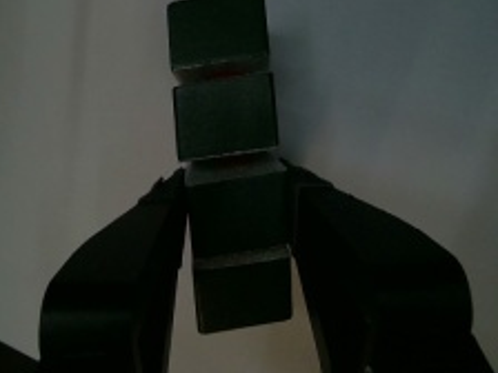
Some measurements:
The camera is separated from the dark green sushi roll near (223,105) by 4.4 inches.
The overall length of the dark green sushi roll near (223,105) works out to 1.3 inches.
